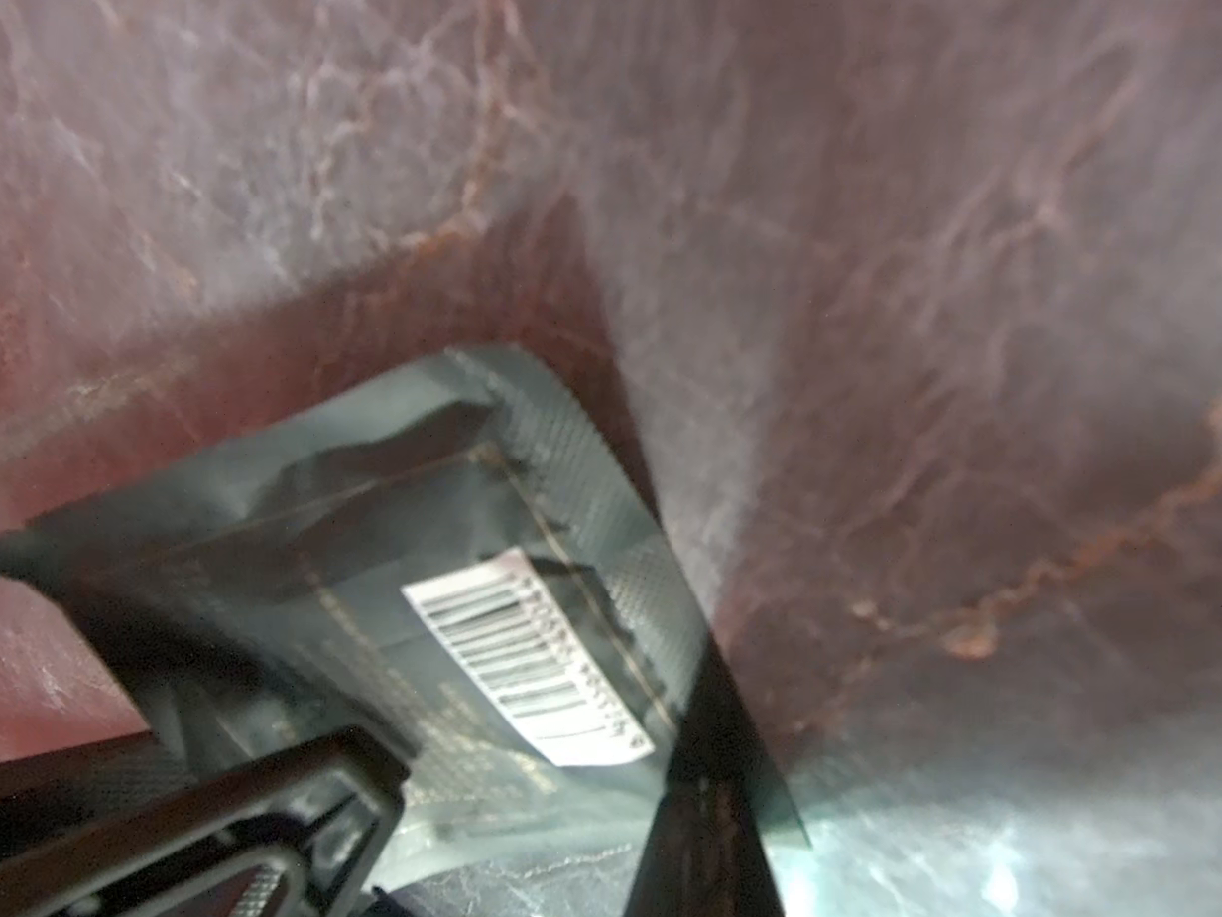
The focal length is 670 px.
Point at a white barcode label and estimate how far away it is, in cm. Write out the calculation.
Pixel: (493, 617)
Edges: (461, 569), (593, 765)
Size in pixels = √((593 - 461)² + (765 - 569)²) = 236 px
Real size ≈ 3.5 cm
Depth = focal length · real size / size in pixels = 670 · 3.5 / 236 = 9.9 cm
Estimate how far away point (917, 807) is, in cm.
8.0
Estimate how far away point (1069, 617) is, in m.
0.060
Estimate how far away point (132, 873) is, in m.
0.089
